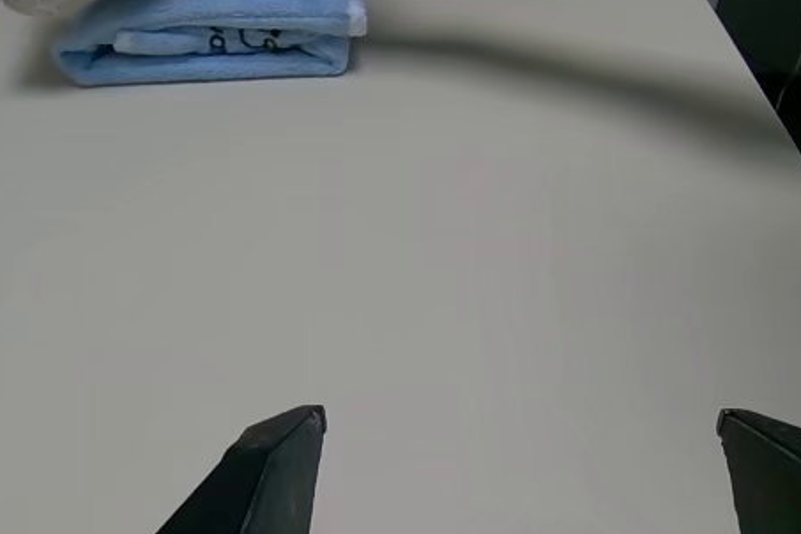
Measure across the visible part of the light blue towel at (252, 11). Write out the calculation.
Physical size ~ 16.8 cm
Opposite edges: (75, 19), (363, 7)
Size in the image = sqrt((363 - 75)**2 + (19 - 7)**2) = 288 px
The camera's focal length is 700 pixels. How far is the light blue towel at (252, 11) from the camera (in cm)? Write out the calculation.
Distance from the camera = focal length * physical size / size in the image = 700 * 16.8 / 288 = 40.8 cm
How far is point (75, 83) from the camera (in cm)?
41.9
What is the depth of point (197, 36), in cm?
40.7
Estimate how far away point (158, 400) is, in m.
0.230
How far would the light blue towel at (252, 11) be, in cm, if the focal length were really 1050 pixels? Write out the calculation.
Distance from the camera = focal length * physical size / size in the image = 1050 * 16.8 / 288 = 61.2 cm
